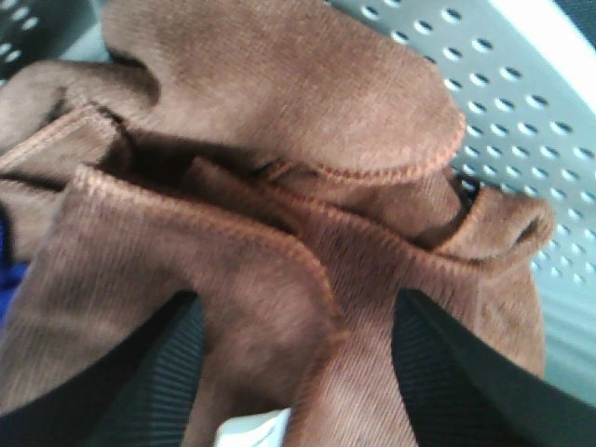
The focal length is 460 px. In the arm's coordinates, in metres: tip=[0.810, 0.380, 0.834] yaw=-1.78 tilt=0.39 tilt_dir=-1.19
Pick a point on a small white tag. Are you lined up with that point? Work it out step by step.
Small white tag: at (252, 431)
Spot straight below the gripper: (293, 320)
Error right in the picture ≈ -0.013 m
Error up in the picture ≈ -0.024 m
Picture right, in the arm's axes = (cos(yaw), sin(yaw)) = (cos(-1.78), sin(-1.78)) = (-0.208, -0.978)
Picture up, in the arm's axes = (-sin(yaw), cos(yaw)) = (0.978, -0.208)
Move = error right × picture right + error up × picture up = -0.013 × (-0.208, -0.978) + (-0.024) × (0.978, -0.208) = (-0.021, 0.018) m
Target = tip + move = (0.810, 0.380) + (-0.021, 0.018) = (0.789, 0.398) m
Length of the move = √((-0.021)² + 0.018²) = 0.028 m
Lined up (within 0.02 m)? 0.028 ≥ 0.02, so no
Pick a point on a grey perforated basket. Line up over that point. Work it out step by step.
Grey perforated basket: at (521, 140)
Spot straight below the gripper: (293, 320)
Error right in the picture ≈ 0.063 m
Error up in the picture ≈ 0.049 m
Picture right, in the arm's axes = (cos(yaw), sin(yaw)) = (cos(-1.78), sin(-1.78)) = (-0.208, -0.978)
Picture up, in the arm's axes = (-sin(yaw), cos(yaw)) = (0.978, -0.208)
Move = error right × picture right + error up × picture up = 0.063 × (-0.208, -0.978) + 0.049 × (0.978, -0.208) = (0.035, -0.072) m
Target = tip + move = (0.810, 0.380) + (0.035, -0.072) = (0.845, 0.308) m
Length of the move = √(0.035² + (-0.072)²) = 0.080 m
Lined up already (within 0.02 m)? 0.080 ≥ 0.02, so no
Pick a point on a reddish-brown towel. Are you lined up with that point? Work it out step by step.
Reddish-brown towel: at (280, 186)
Spot straight below the gripper: (293, 320)
Error right in the picture ≈ 0.005 m, after correcting for the viewing angle (in raw pixels, the point is left of the landing spot)
Error up in the picture ≈ 0.033 m
Picture right, in the arm's axes = (cos(yaw), sin(yaw)) = (cos(-1.78), sin(-1.78)) = (-0.208, -0.978)
Picture up, in the arm's axes = (-sin(yaw), cos(yaw)) = (0.978, -0.208)
Move = error right × picture right + error up × picture up = 0.005 × (-0.208, -0.978) + 0.033 × (0.978, -0.208) = (0.031, -0.012) m
Target = tip + move = (0.810, 0.380) + (0.031, -0.012) = (0.841, 0.368) m
Length of the move = √(0.031² + (-0.012)²) = 0.033 m
Lined up (within 0.02 m)? 0.033 ≥ 0.02, so no
